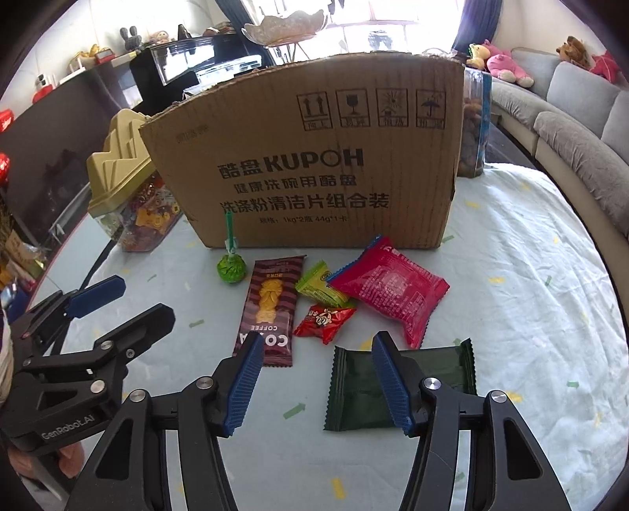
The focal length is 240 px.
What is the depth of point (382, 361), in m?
0.100
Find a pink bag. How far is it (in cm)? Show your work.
Pixel: (389, 285)
Edge pixels: (375, 309), (411, 261)
Size in pixels = sqrt((411 - 375)^2 + (309 - 261)^2) = 60 px
Real size ≈ 3.9 cm
Depth = focal length * real size / size in pixels = 240 * 3.9 / 60 = 15.6 cm
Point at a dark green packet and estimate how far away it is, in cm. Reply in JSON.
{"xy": [361, 391], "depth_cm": 12.8}
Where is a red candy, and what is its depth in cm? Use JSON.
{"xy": [324, 320], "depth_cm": 14.8}
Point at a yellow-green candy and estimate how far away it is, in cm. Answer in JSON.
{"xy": [320, 283], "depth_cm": 17.4}
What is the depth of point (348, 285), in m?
0.161
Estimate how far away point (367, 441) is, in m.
0.114
